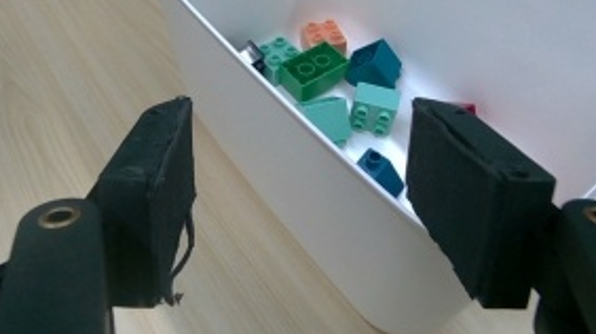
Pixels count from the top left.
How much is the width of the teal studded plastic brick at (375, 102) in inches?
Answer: Approximately 1.1 inches.
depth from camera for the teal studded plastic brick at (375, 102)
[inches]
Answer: Approximately 12.9 inches.
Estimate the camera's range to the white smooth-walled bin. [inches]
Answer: Approximately 11.2 inches.
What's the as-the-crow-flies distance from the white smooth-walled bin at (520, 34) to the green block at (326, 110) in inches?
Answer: Approximately 5.2 inches.
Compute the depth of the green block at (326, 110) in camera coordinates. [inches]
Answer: Approximately 12.9 inches.
